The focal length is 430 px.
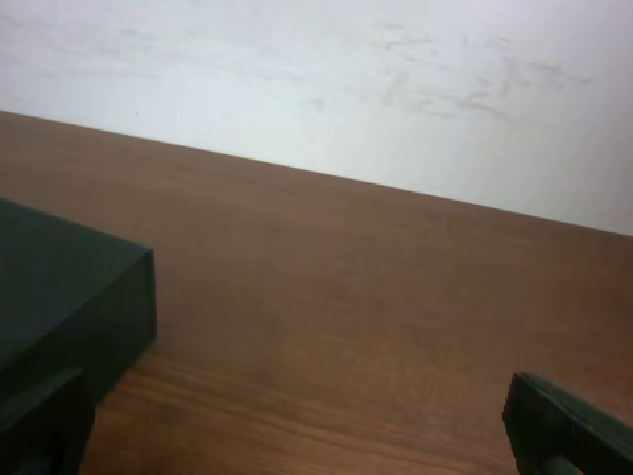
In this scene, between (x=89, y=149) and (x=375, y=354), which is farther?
(x=89, y=149)

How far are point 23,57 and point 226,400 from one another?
61.2 centimetres

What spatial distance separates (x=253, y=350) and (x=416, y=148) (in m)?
0.39

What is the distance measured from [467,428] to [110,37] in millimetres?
628

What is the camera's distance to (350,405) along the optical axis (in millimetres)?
301

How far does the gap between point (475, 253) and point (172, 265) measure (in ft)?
1.12

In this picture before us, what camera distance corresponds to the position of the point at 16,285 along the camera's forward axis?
0.23m

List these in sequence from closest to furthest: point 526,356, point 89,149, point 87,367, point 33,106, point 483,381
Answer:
point 87,367, point 483,381, point 526,356, point 89,149, point 33,106

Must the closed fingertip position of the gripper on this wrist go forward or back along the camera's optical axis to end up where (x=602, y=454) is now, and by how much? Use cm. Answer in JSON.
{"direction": "back", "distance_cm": 2.7}

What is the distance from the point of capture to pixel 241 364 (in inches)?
12.39

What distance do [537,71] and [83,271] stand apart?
542 mm

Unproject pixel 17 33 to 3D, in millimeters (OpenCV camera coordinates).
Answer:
(-426, -291, 585)

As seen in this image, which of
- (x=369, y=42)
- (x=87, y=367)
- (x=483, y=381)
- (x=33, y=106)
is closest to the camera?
(x=87, y=367)

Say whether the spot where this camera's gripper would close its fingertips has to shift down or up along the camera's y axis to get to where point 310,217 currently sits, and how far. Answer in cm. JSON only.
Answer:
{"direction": "up", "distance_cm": 5.9}

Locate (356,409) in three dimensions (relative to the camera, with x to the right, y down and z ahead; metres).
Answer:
(0.028, 0.120, 0.300)

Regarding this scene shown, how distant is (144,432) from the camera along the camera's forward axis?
0.26 m

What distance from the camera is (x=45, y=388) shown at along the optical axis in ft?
0.26

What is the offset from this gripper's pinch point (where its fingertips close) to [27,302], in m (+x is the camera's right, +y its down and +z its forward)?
(-0.150, 0.000, 0.125)

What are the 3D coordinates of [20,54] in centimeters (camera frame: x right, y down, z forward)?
(-43.3, -26.7, 60.0)

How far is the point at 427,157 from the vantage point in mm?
607

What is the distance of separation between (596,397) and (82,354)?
378 mm

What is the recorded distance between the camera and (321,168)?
2.086 feet

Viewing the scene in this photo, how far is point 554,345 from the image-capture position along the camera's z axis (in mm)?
395

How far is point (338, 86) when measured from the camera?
575mm

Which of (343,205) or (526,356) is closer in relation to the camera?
(526,356)

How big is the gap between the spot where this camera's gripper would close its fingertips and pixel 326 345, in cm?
25.7

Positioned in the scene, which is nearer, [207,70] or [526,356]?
[526,356]
